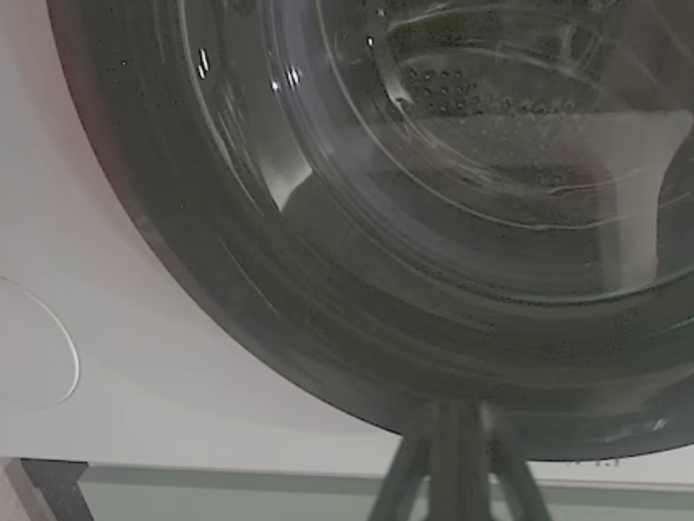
the point at column 633, row 205 distance from lens ... 17.3 inches
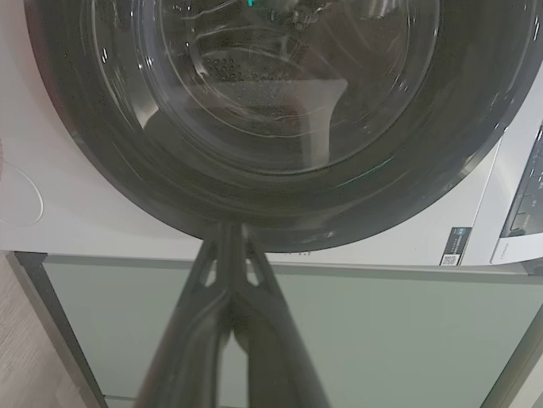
the point at column 171, row 58 distance from lens ... 17.7 inches
